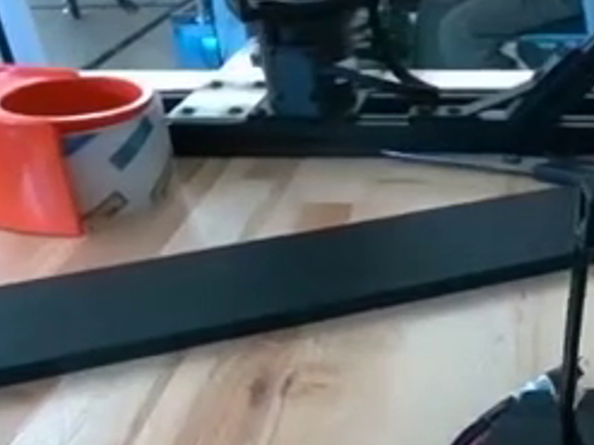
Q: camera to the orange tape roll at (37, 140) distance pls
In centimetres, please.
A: I'd estimate 42.3 centimetres.
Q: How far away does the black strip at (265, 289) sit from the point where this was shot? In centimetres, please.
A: Approximately 34.1 centimetres.
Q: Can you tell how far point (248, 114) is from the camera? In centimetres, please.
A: 50.7 centimetres from the camera.
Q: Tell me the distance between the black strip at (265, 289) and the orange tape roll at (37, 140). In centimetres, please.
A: About 15.3 centimetres apart.
